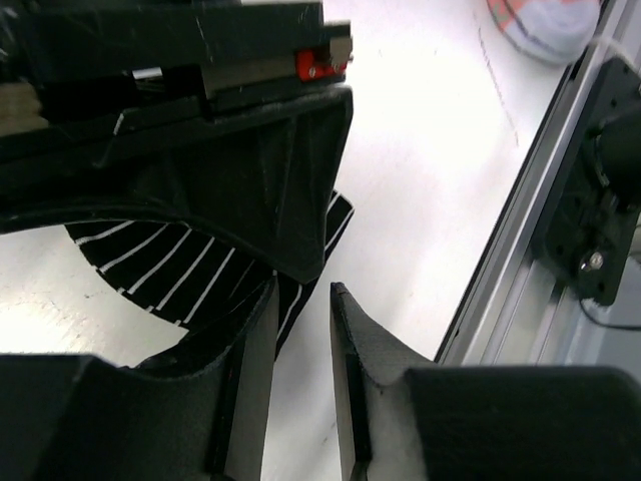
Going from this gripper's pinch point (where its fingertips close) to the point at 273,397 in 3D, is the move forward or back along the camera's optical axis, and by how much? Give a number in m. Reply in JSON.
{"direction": "forward", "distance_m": 0.026}

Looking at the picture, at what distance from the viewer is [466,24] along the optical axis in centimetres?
26.8

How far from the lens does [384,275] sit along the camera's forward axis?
8.15 inches

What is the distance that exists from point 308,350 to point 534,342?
0.467 feet

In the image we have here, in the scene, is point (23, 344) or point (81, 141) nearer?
point (81, 141)

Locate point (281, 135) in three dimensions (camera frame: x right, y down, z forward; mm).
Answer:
(-11, -32, 115)

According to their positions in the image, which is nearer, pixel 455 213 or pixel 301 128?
pixel 301 128

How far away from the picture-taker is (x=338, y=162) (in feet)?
0.444

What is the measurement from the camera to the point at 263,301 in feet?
0.387

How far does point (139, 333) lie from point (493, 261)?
0.644ft

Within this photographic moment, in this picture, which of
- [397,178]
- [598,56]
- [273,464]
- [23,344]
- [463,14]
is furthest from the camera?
[598,56]

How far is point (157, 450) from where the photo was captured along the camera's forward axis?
0.050 m

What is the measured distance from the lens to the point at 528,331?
233mm

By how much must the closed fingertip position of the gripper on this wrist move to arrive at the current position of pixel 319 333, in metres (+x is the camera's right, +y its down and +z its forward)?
(0.006, 0.026, 0.039)

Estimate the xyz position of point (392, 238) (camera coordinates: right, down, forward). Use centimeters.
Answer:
(4.0, -0.2, 21.3)

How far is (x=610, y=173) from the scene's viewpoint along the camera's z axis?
0.258 m

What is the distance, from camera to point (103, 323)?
0.157 metres

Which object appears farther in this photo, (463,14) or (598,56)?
(598,56)

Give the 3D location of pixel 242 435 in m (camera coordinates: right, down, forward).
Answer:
(-0.017, 0.043, 0.086)

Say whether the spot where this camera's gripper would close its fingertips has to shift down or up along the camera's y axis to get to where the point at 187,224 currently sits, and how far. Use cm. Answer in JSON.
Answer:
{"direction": "up", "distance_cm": 2.2}

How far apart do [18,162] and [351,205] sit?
0.500 ft

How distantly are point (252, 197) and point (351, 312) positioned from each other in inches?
1.83

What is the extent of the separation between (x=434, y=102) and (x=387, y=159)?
5.6cm

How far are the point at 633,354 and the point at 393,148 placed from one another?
8.37 inches

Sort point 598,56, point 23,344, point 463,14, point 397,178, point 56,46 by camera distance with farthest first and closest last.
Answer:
point 598,56, point 463,14, point 397,178, point 23,344, point 56,46

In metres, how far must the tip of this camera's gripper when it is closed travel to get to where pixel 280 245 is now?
0.021

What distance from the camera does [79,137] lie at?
73mm
